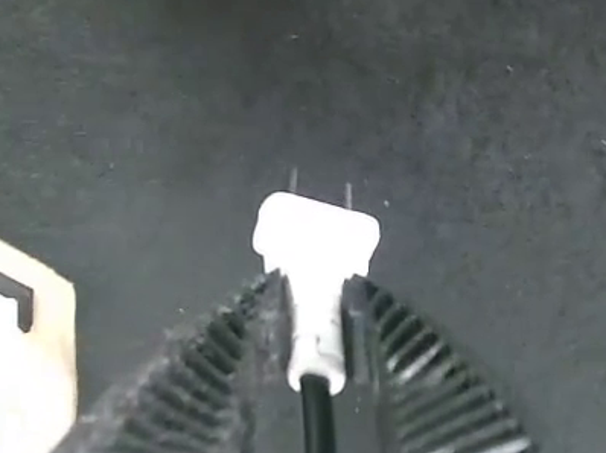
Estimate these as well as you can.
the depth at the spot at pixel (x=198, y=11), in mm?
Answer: 225 millimetres, roughly.
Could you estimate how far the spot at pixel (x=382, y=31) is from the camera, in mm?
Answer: Approximately 240 millimetres.
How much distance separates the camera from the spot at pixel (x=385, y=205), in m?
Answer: That's 0.260 metres.
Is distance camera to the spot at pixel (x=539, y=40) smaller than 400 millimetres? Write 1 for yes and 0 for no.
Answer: 1
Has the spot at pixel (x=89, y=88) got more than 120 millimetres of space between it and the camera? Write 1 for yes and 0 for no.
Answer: 1
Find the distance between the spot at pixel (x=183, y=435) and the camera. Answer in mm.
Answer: Roughly 91 millimetres from the viewpoint.
